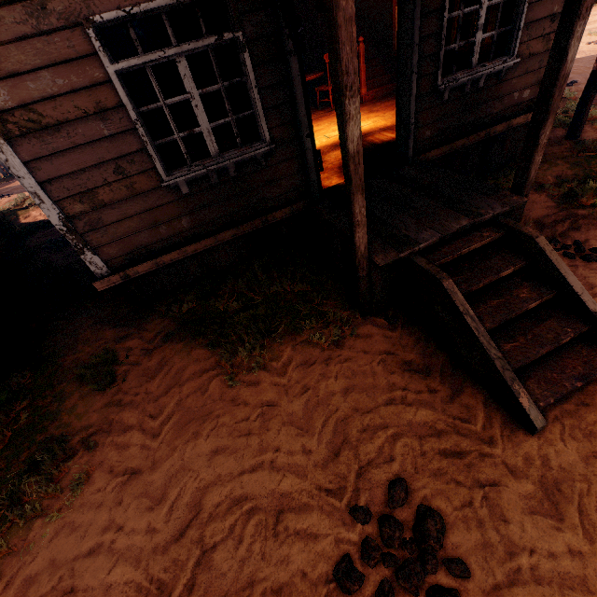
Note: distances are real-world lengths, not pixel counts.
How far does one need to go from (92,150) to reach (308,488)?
401 cm

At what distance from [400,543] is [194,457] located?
6.06 ft

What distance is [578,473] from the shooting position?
2346mm

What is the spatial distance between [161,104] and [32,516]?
166 inches

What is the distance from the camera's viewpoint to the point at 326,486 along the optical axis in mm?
2539

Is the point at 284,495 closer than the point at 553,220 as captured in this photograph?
Yes

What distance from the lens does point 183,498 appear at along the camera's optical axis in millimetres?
2559

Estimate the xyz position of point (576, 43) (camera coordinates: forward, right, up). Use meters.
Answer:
(2.62, 2.45, 2.24)

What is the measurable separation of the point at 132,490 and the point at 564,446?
374 cm

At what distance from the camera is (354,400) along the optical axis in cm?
301

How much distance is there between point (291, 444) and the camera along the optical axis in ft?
9.08

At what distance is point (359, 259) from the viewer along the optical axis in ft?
10.2

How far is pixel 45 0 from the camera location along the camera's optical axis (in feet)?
8.31

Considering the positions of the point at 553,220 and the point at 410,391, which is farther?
the point at 553,220

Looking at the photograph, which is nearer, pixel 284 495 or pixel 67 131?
pixel 284 495

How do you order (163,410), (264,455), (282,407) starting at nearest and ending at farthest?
(264,455), (282,407), (163,410)

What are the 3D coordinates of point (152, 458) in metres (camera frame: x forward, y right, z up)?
(2.86, -1.40, -1.53)

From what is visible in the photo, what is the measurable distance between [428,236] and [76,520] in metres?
4.30

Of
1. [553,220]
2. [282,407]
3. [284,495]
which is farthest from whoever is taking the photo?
[553,220]

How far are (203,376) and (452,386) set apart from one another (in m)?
2.70

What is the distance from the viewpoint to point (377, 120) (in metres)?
6.64

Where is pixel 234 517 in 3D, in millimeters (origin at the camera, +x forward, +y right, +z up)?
(2443, -523, -1791)

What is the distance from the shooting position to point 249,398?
3105 mm
